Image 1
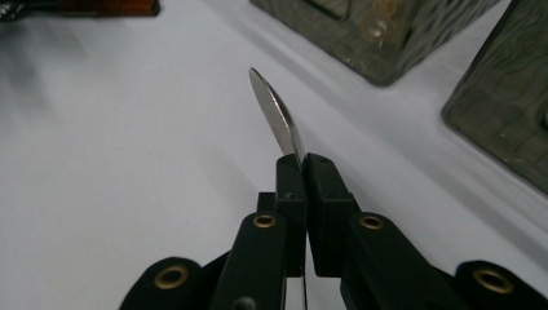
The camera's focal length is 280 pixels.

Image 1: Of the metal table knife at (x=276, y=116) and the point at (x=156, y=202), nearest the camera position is the metal table knife at (x=276, y=116).
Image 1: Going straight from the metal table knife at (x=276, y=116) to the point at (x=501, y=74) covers 9.6cm.
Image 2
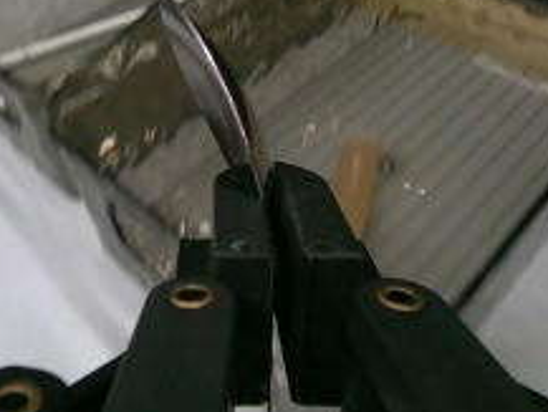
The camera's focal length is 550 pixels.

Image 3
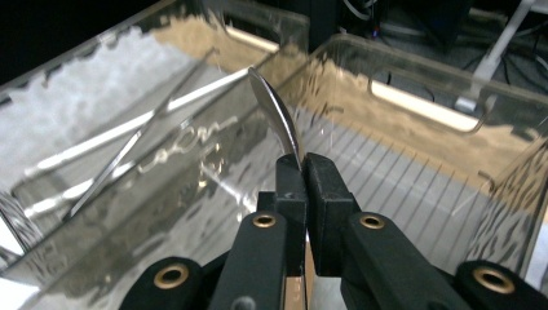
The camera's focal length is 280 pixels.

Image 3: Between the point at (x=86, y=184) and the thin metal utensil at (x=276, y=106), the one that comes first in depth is the thin metal utensil at (x=276, y=106).
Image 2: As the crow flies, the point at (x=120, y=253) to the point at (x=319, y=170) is 10.8cm.
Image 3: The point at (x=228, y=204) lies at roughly 21.6cm from the camera.
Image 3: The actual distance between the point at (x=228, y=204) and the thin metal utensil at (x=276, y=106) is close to 12.5cm.
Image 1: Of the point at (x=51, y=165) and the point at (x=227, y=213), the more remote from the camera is the point at (x=51, y=165).
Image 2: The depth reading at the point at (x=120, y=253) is 24.0cm.
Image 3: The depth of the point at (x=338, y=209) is 7.3cm.
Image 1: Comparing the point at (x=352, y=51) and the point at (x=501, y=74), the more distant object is the point at (x=352, y=51).
